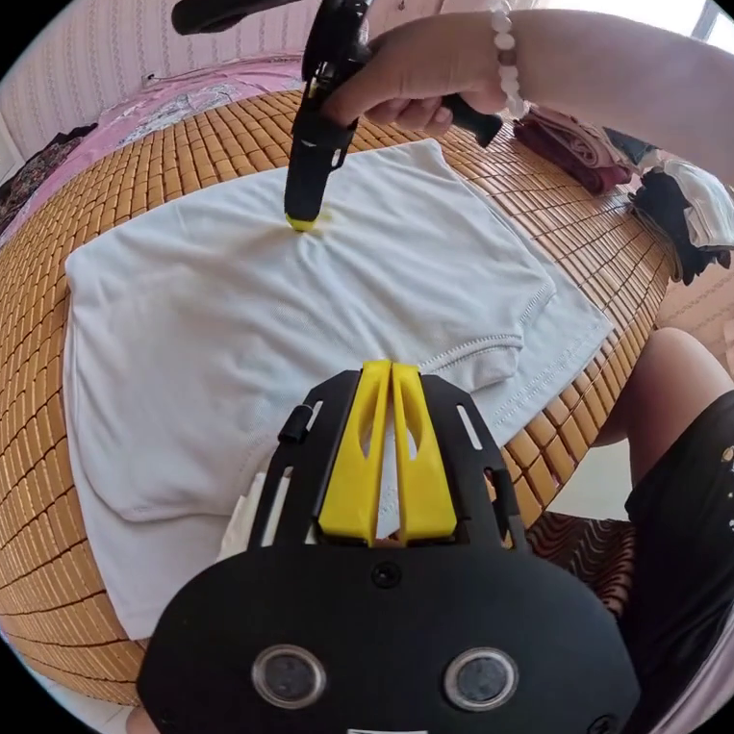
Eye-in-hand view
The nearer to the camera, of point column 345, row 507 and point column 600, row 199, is point column 345, row 507.
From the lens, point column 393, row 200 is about 31.7cm away.
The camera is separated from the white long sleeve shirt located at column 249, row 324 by 23.0cm.
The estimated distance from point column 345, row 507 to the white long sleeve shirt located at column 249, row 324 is 20.5cm.
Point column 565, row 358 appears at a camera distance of 24.7cm.
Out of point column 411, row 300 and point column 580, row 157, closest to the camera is point column 411, row 300.
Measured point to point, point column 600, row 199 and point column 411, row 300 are 73.8cm apart.
